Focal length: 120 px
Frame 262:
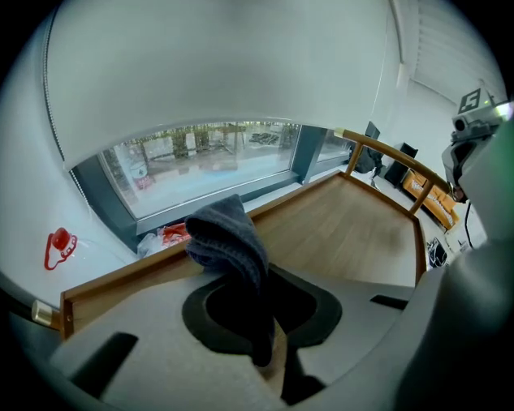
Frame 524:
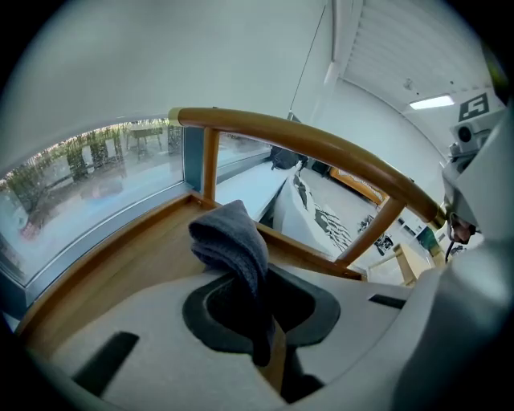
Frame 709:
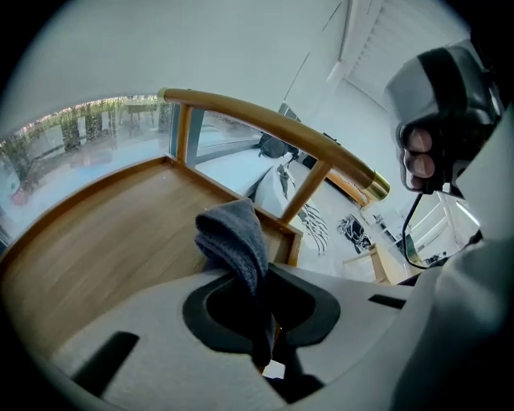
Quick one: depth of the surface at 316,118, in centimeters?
About 235.6 cm

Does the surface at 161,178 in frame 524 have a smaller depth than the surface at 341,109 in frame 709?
Yes

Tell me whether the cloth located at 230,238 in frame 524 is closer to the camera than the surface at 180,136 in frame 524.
Yes

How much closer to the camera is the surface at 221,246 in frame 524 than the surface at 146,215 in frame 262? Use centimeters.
32.5 cm

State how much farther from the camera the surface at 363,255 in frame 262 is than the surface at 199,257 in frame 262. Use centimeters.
About 5.1 cm

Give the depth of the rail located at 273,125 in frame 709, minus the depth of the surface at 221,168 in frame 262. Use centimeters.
-44.6 cm

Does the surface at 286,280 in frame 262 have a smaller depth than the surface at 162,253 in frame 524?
Yes

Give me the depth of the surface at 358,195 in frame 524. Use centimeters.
About 280.2 cm

